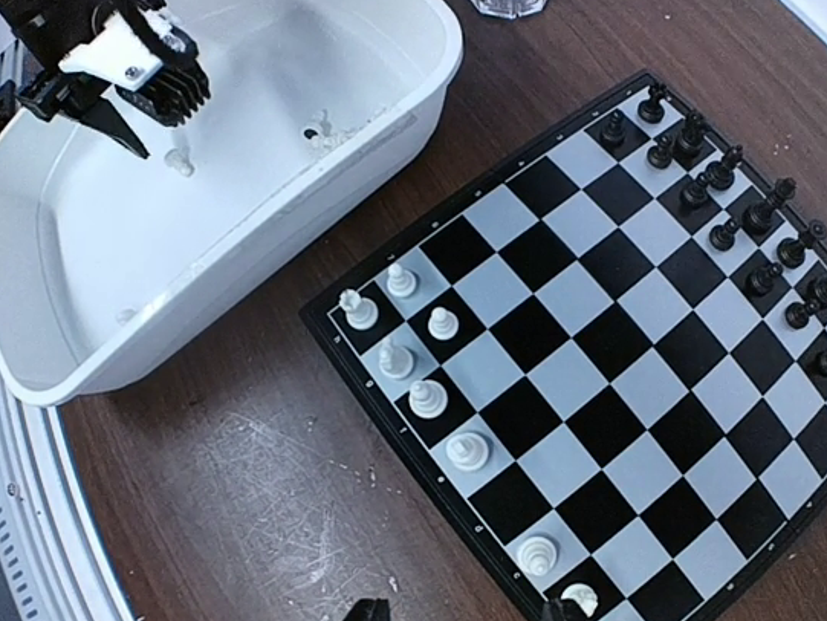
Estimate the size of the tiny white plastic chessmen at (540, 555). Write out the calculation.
Real span: about 1.9 cm
Opposite edges: (518, 555), (557, 555)
Span in the image = 557 - 518 = 39 px
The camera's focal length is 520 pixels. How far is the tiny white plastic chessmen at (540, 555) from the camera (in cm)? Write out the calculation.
Distance from the camera = focal length * real span / span in the image = 520 * 1.9 / 39 = 25.3 cm
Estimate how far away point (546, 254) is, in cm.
28.2
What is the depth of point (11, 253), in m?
0.290
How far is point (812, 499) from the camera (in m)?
0.237
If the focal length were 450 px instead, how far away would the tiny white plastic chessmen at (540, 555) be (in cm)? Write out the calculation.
Distance from the camera = focal length * real span / span in the image = 450 * 1.9 / 39 = 21.9 cm
